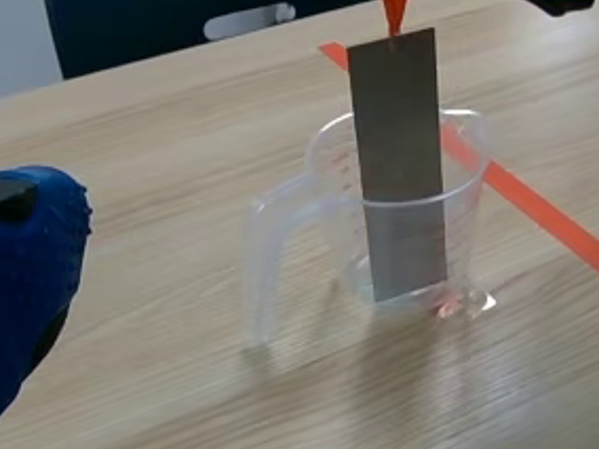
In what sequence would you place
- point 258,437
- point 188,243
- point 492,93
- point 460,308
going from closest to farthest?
point 258,437 < point 460,308 < point 188,243 < point 492,93

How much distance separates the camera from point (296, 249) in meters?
0.494

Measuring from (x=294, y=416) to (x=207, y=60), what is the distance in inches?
15.83

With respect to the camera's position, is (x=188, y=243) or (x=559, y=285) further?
(x=188, y=243)

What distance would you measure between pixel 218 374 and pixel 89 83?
0.360 m

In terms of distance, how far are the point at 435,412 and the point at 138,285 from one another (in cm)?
18.9

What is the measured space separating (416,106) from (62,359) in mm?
223

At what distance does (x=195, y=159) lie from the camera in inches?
23.10

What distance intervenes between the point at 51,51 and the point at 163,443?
0.928m

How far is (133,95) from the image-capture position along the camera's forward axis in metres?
0.671

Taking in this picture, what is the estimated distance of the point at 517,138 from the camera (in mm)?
580

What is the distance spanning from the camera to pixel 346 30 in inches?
29.31

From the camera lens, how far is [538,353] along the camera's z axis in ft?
1.355

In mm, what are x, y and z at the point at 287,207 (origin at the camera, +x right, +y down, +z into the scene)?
(-5, -8, 407)

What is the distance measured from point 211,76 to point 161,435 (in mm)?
372

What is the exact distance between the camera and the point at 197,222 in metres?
0.525

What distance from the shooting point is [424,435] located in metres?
0.378

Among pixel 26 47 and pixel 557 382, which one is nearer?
pixel 557 382

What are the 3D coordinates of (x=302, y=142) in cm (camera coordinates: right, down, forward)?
(0.3, -5.9, 59.6)

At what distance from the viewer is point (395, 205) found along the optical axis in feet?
1.269

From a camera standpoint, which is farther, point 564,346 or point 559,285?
point 559,285

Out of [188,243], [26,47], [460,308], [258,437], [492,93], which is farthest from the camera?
[26,47]

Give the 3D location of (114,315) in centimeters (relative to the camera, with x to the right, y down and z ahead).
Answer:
(-10.1, 5.0, 46.2)
